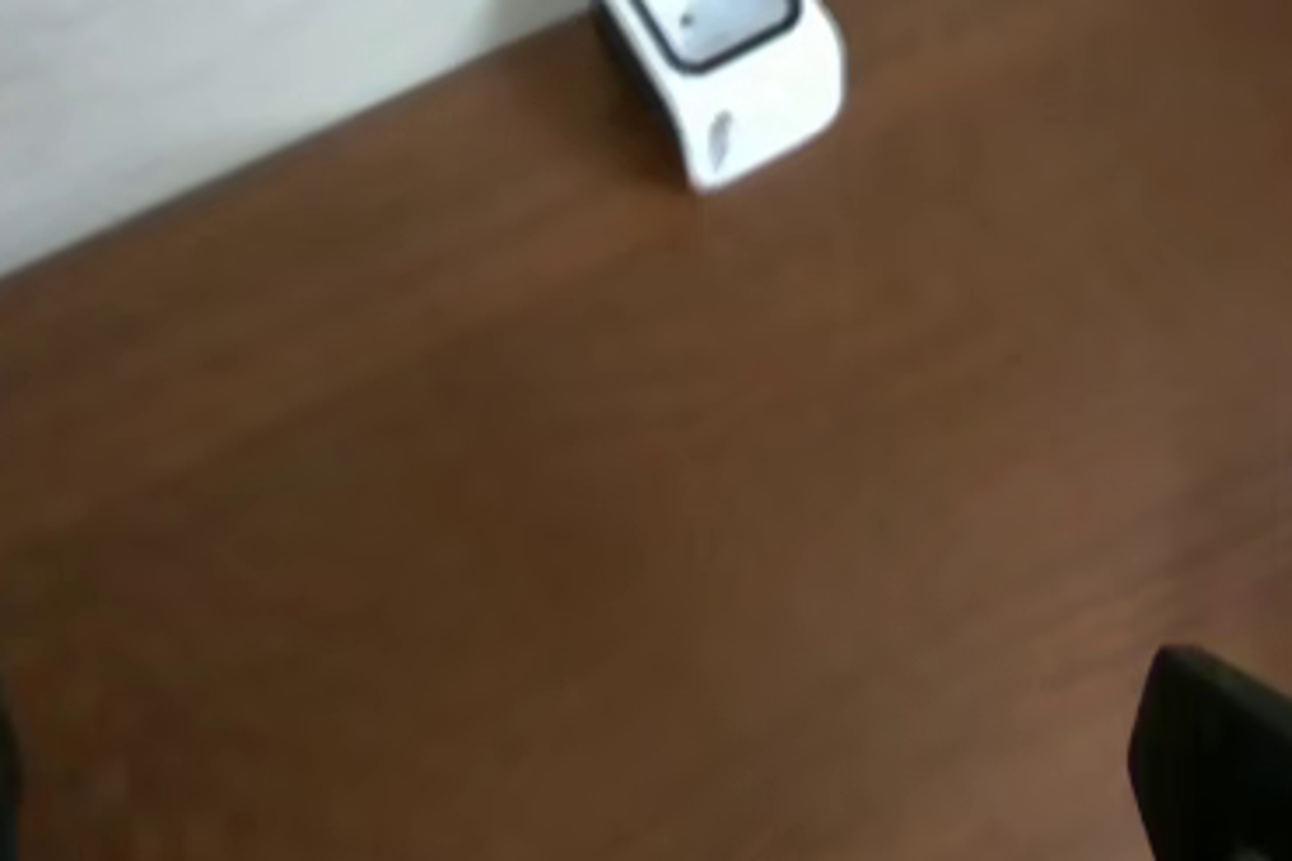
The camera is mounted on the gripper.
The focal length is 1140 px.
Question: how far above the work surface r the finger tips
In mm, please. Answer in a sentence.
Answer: The tool tip's height over the work surface is 387 mm.

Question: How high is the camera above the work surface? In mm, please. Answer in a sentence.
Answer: The lens's height over the work surface is 487 mm.

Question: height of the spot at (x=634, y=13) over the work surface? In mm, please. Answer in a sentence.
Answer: The spot at (x=634, y=13) is 79 mm above the work surface.

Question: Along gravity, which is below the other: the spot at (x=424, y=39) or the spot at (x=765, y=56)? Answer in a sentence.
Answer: Of the spot at (x=424, y=39) and the spot at (x=765, y=56), the spot at (x=424, y=39) is lower.

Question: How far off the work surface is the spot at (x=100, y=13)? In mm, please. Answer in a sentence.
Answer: Relative to the work surface, the height of the spot at (x=100, y=13) is 127 mm.

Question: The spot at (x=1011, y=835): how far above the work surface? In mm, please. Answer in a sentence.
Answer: Measured up from the work surface, the spot at (x=1011, y=835) is at 0 mm.

